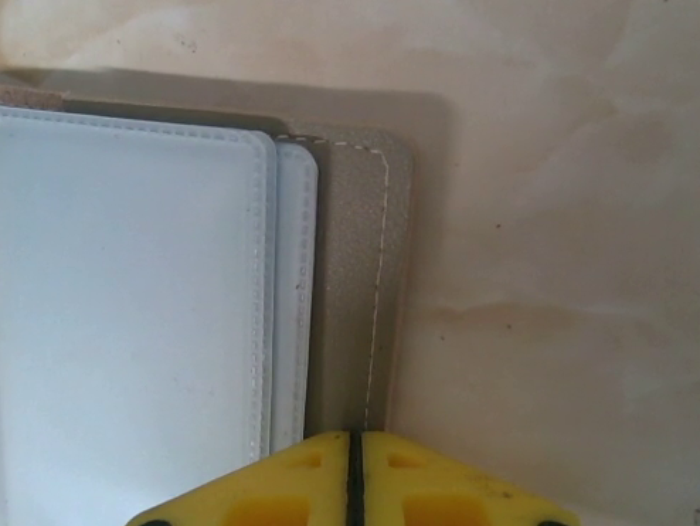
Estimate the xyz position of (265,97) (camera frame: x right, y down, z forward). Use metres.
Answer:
(-0.013, -0.026, 0.087)

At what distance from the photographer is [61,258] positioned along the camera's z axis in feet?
0.312

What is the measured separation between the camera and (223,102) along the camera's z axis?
0.089m

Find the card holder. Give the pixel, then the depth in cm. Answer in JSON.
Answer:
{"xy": [114, 314], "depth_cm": 9.4}

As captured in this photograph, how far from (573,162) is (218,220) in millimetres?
53

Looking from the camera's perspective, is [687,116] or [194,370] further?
[194,370]

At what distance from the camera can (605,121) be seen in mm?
75

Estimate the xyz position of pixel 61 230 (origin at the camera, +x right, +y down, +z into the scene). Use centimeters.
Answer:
(-4.9, -0.6, 9.4)

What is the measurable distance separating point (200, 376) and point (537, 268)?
0.057m

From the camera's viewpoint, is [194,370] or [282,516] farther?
[194,370]

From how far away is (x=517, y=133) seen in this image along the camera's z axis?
0.258 ft

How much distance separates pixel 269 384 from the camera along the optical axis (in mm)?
92

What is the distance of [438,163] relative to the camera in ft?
0.270

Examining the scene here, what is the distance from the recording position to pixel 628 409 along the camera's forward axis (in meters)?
0.083

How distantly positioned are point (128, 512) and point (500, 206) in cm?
8.7

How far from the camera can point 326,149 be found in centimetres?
8.6

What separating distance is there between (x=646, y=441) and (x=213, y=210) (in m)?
0.075
